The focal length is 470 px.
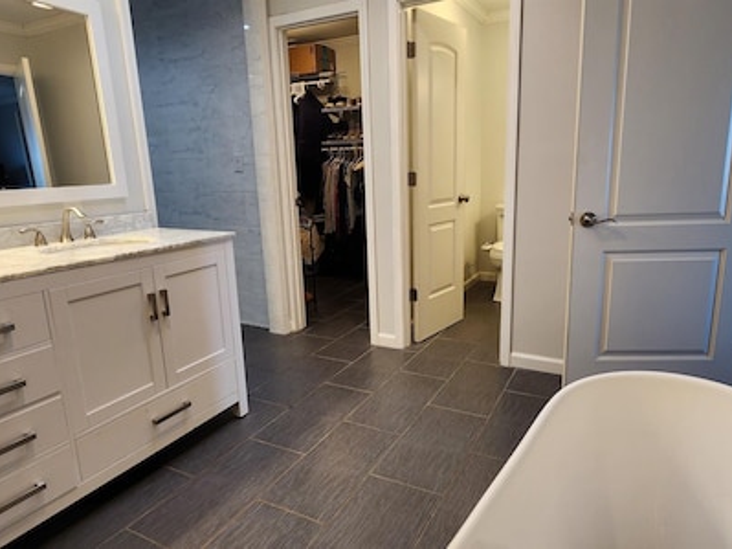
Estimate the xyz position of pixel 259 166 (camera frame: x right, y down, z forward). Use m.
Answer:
(-0.71, -0.72, 3.18)

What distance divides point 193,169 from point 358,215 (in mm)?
1681

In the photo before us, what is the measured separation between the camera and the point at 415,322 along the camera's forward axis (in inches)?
123

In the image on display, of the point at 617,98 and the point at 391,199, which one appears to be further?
the point at 391,199

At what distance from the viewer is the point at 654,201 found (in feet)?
6.58

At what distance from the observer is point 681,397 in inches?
52.8

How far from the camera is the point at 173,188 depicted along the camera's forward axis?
3593 millimetres

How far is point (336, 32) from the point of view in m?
4.70

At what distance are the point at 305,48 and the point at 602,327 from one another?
391cm

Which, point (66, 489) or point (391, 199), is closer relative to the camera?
point (66, 489)

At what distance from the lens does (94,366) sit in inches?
64.5

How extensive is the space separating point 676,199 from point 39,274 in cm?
239

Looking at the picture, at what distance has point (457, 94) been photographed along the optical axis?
3.26 metres

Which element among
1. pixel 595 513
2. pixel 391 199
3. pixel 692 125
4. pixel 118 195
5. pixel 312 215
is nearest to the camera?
pixel 595 513

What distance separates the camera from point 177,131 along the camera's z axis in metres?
3.45

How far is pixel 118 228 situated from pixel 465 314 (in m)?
2.46

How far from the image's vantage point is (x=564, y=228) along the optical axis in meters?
2.46

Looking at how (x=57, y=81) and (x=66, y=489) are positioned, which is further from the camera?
(x=57, y=81)

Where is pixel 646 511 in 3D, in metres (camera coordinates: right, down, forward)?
(0.80, 0.67, 1.32)

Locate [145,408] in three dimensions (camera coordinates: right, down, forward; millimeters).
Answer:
(-833, 509, 1821)

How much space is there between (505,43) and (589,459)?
3.81m

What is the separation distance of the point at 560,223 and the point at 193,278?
1825 millimetres

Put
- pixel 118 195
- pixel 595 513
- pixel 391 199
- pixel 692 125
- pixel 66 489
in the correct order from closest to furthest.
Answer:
pixel 595 513, pixel 66 489, pixel 692 125, pixel 118 195, pixel 391 199
